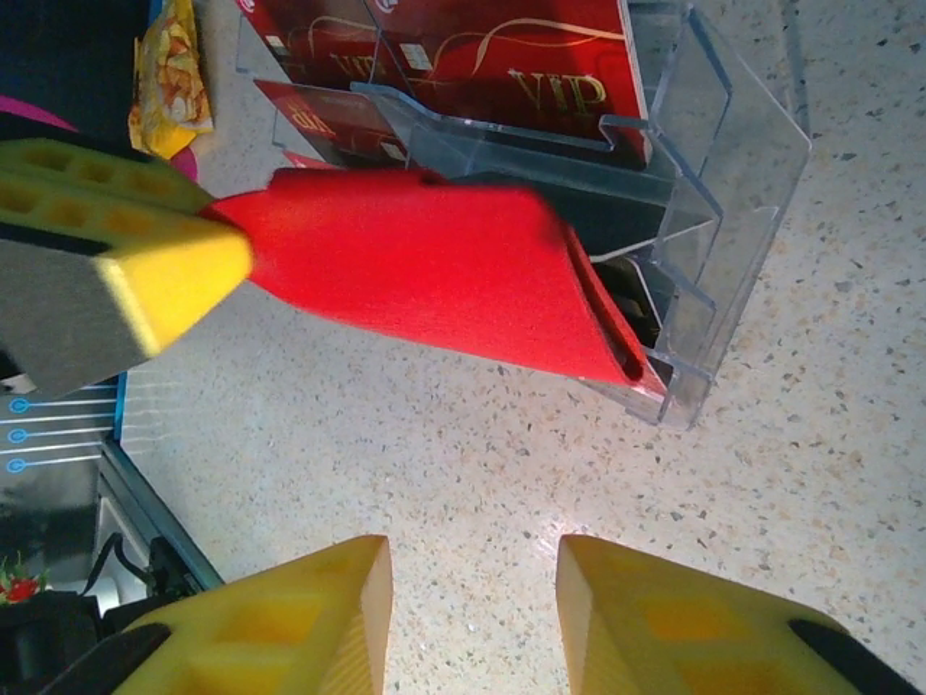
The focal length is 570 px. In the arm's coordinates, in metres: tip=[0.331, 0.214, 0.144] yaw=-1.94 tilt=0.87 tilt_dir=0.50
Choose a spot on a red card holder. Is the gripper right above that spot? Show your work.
Red card holder: at (434, 275)
Spot straight below the gripper: (737, 468)
Gap right in the image: about -0.031 m
Gap up in the image: about 0.056 m
Image right, in the arm's axes = (cos(yaw), sin(yaw)) = (cos(-1.94), sin(-1.94)) = (-0.361, -0.933)
Image up, in the arm's axes = (-sin(yaw), cos(yaw)) = (0.933, -0.361)
Move = gap right * image right + gap up * image up = -0.031 * (-0.361, -0.933) + 0.056 * (0.933, -0.361) = (0.063, 0.009) m
Goal = tip + move = (0.331, 0.214) + (0.063, 0.009) = (0.394, 0.223) m
Distance to move = sqrt(0.063^2 + 0.009^2) = 0.064 m
Lined up (within 0.02 m)? 0.064 >= 0.02, so no
